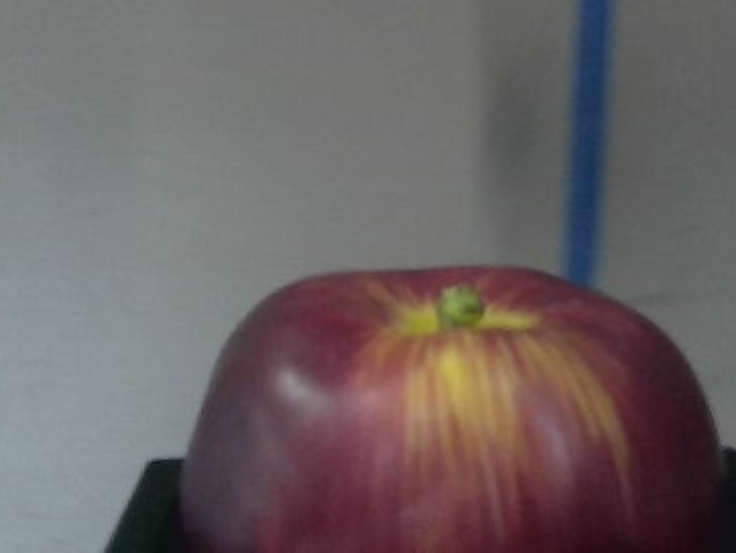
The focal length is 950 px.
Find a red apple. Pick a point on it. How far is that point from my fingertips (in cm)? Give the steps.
Where the fingertips would meet: at (437, 486), depth ≈ 16.0 cm
Red apple: at (434, 450), depth ≈ 12.4 cm
Forward = object depth − fingertip depth = 12.4 − 16.0 = -3.6 cm
Right of the fingertips ≈ -0.3 cm
Down from the fingertips ≈ -1.8 cm
Total distance = √(forward² + right² + down²) = √((-3.6)² + (-0.3)² + (-1.8)²) = 4.0 cm
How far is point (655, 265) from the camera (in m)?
0.268
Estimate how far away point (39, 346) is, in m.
0.272
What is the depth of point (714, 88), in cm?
26.3
